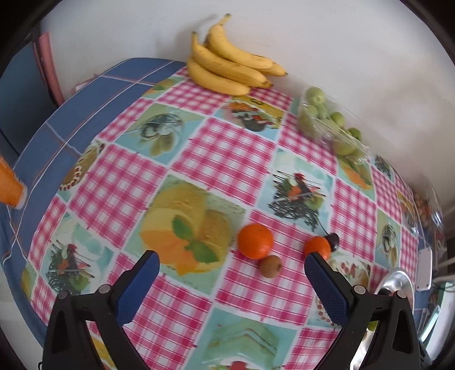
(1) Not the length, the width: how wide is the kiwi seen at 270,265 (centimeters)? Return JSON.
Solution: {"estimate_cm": 3}
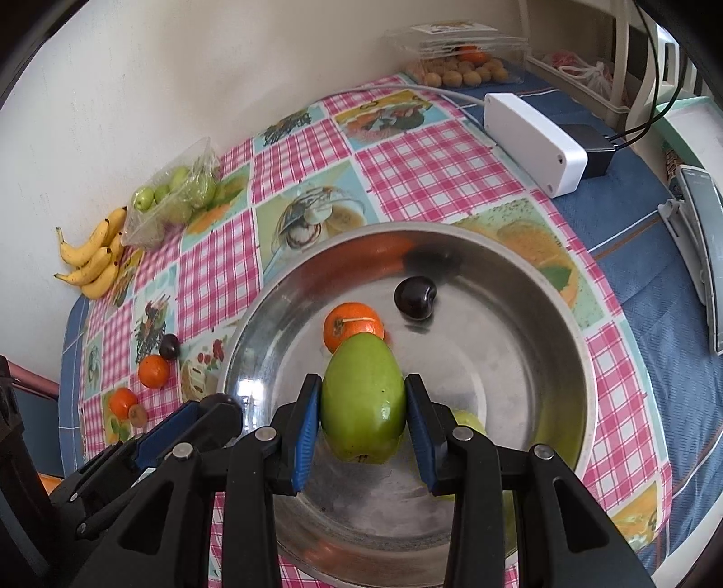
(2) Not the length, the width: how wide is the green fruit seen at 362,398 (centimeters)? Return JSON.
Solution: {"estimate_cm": 3}
